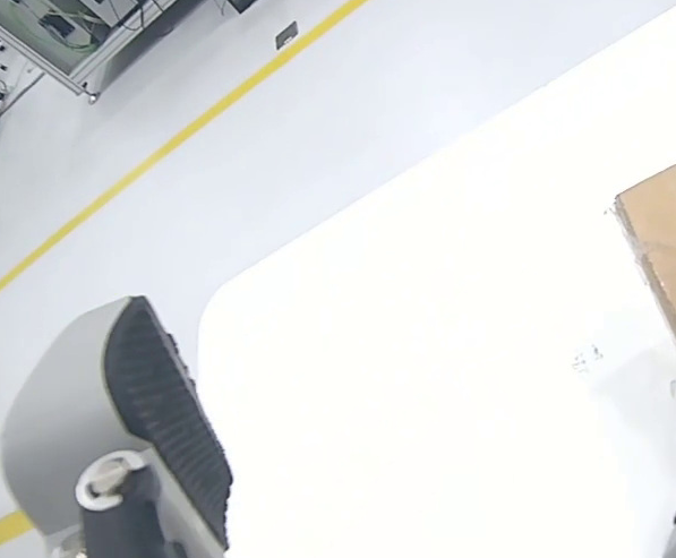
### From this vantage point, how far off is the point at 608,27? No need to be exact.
Around 133 centimetres.

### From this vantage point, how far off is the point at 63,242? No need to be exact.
Around 284 centimetres.

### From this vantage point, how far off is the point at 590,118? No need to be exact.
Around 46 centimetres.

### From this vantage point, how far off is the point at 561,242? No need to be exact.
Around 42 centimetres.

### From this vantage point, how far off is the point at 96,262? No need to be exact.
Around 252 centimetres.

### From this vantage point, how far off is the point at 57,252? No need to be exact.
Around 284 centimetres.

